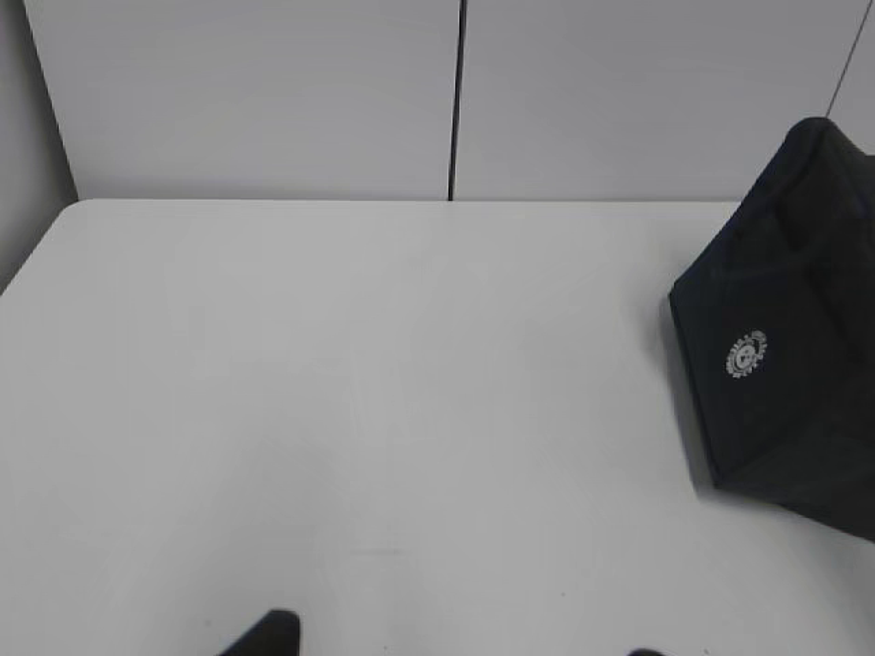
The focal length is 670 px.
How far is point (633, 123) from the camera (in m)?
0.66
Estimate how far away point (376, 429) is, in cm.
44.8
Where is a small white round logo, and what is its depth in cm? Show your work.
Pixel: (745, 354)
Endpoints: (728, 372), (764, 335)
Size in pixels = √((764 - 728)² + (372 - 335)²) = 52 px
Real size ≈ 3.3 cm
Depth = focal length · real size / size in pixels = 670 · 3.3 / 52 = 42.5 cm
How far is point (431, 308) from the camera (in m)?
0.53
